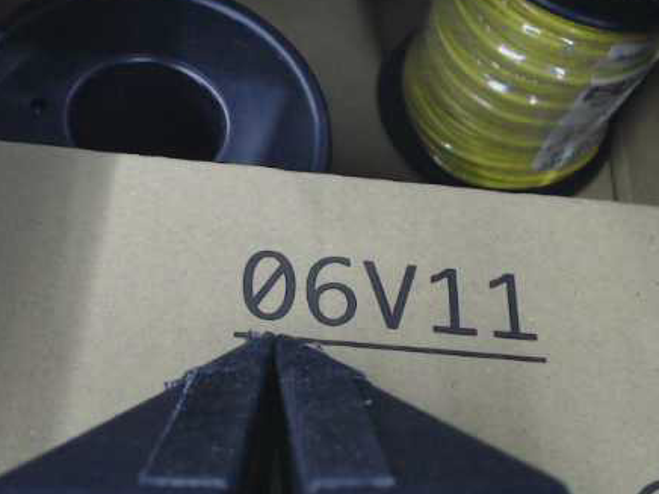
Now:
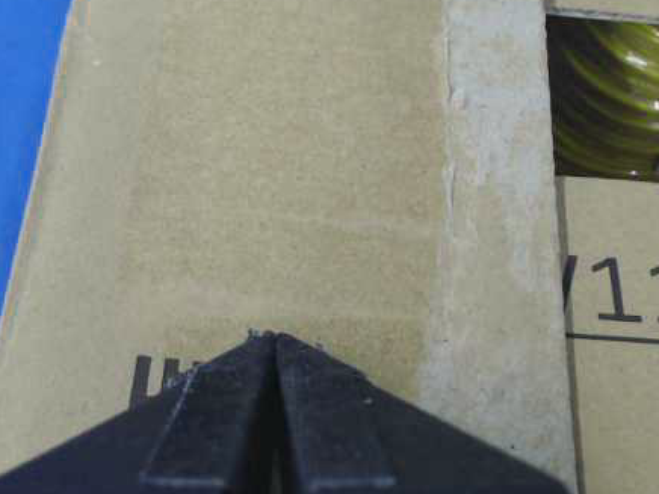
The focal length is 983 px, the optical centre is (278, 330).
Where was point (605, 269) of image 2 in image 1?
[444, 281]
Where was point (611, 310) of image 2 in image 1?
[446, 323]
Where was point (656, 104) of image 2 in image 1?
[531, 98]
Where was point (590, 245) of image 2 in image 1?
[430, 255]
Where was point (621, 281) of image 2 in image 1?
[460, 293]
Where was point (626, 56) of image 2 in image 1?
[499, 48]
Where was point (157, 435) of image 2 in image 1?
on the gripper
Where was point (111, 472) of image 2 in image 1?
on the gripper
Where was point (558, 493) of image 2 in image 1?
on the gripper
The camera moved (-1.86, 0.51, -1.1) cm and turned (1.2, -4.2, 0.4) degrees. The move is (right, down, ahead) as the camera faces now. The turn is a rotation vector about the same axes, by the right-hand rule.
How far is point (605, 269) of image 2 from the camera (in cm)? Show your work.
In image 1: (444, 281)
Lens distortion: small
Corrected for the turn = (444, 281) rotated by (-1.2, 4.2, -0.4) degrees = (519, 300)
Shift in x = 519 - 605 = -86 px
Pixels from centre = 519 - 278 = 241 px
Depth = (focal length × move right - pixels from centre × move ahead) / shift = (983 × (-1.86) - 241 × (-1.1)) / (-86) = (-1828.38 - (-265.1)) / (-86) = -1563.28 / (-86) = 18.2 cm
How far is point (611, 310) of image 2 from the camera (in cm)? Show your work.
In image 1: (446, 323)
Lens distortion: small
Corrected for the turn = (446, 323) rotated by (-1.2, 4.2, -0.4) degrees = (521, 342)
Shift in x = 521 - 611 = -90 px
Pixels from centre = 521 - 278 = 243 px
Depth = (focal length × move right - pixels from centre × move ahead) / shift = (983 × (-1.86) - 243 × (-1.1)) / (-90) = (-1828.38 - (-267.3)) / (-90) = -1561.08 / (-90) = 17.3 cm
